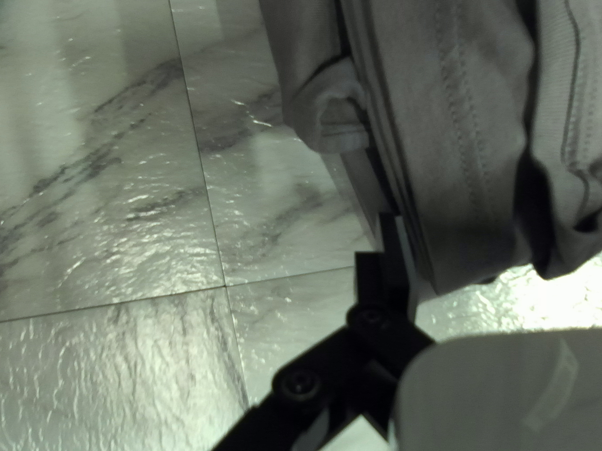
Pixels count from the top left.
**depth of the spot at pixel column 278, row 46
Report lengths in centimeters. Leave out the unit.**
14.6

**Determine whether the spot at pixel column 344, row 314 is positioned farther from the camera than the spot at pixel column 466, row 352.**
yes

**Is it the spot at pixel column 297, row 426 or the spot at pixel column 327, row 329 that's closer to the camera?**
spot at pixel column 297, row 426

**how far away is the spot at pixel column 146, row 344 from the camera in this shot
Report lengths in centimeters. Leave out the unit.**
19.7

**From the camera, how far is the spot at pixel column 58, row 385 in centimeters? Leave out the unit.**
20.1

